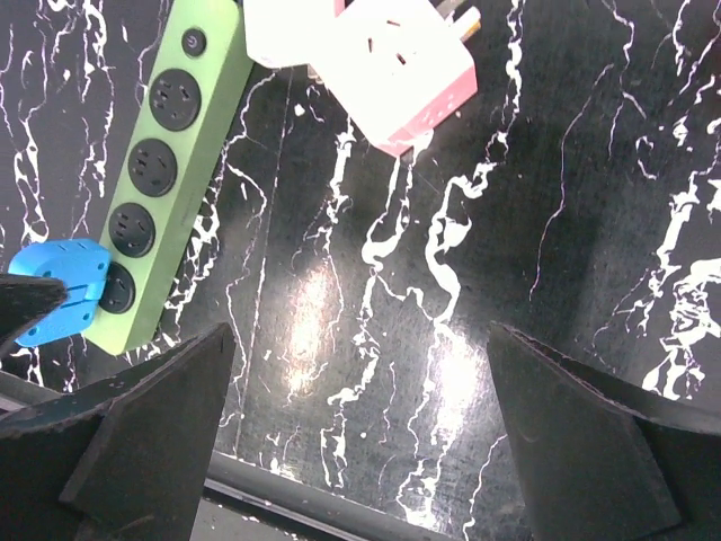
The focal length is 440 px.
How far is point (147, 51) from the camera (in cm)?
30.2
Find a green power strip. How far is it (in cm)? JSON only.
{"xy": [151, 216], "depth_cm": 28.7}
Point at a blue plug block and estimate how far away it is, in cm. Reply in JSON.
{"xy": [79, 262], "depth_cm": 26.7}
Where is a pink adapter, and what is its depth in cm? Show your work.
Location: (397, 64)
Edge pixels: (341, 105), (449, 21)
Size in pixels = √((449 - 341)² + (105 - 21)²) = 137 px
True size ≈ 6.0 cm
Depth = focal length × true size / size in pixels = 440 × 6.0 / 137 = 19.3 cm
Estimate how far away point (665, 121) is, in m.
0.226
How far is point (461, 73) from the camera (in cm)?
19.8
